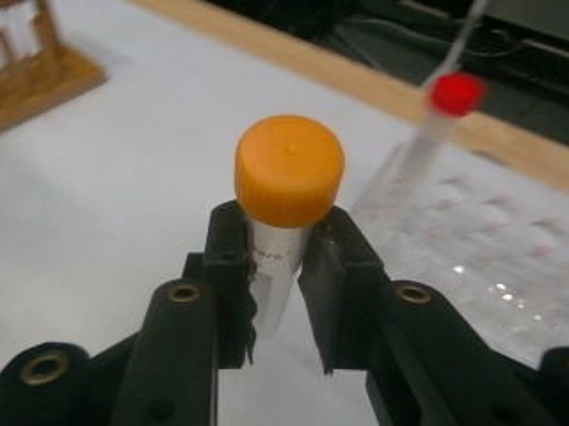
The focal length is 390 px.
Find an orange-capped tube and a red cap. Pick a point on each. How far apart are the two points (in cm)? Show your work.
Orange-capped tube: pixel (288, 153), depth ≈ 6.1 cm
Red cap: pixel (456, 94), depth ≈ 17.3 cm
Gap in the image plane ≈ 10.0 cm
Depth gap = 17.3 - 6.1 = 11.2 cm
Total distance = √(gap in the image plane² + depth gap²) = √(10.0² + 11.2²) = 15.0 cm
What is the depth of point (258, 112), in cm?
35.9
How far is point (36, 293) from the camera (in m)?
0.240
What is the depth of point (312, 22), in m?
1.577
